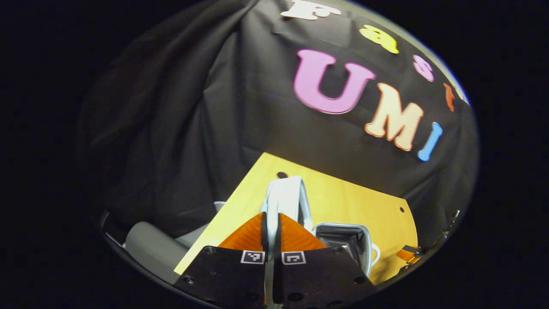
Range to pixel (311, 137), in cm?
Roughly 59.5 cm

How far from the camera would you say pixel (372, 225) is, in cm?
Roughly 42.7 cm

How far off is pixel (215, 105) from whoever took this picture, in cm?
Roughly 57.6 cm

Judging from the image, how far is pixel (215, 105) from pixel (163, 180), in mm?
Roughly 507 mm

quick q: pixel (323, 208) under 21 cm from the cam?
No

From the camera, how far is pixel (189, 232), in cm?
Roughly 80.8 cm

